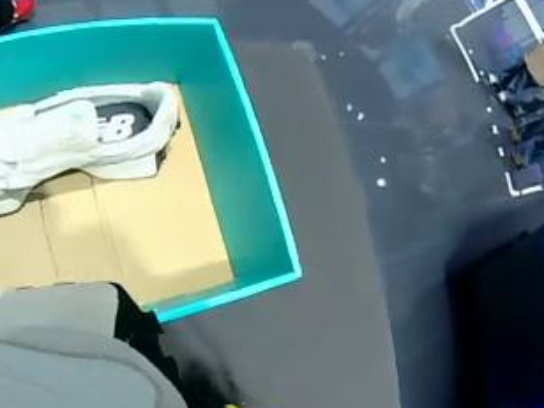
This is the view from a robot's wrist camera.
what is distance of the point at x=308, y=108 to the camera Approx. 62.6 cm
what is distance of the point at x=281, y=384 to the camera Approx. 48.0 cm
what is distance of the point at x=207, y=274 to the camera Approx. 45.2 cm
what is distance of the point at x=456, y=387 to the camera Approx. 188.6 cm
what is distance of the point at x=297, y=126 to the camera Approx. 60.2 cm
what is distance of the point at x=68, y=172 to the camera Approx. 39.5 cm
